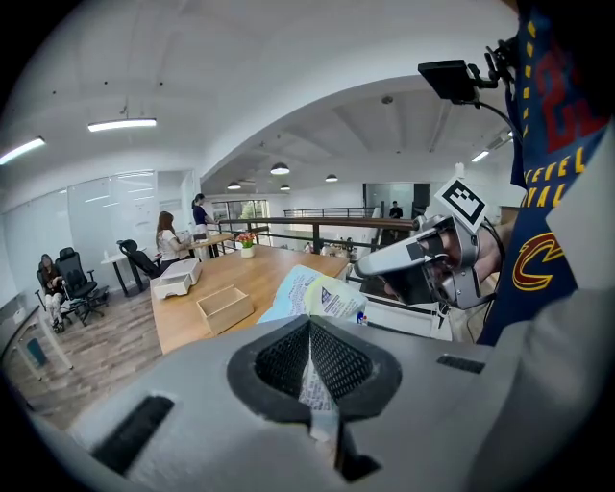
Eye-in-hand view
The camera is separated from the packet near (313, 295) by 0.13 m.
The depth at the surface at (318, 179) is 6.46 m.
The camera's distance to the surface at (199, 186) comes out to 3.01 m.
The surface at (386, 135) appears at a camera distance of 3.81 m.
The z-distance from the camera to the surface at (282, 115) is 1.30 m.
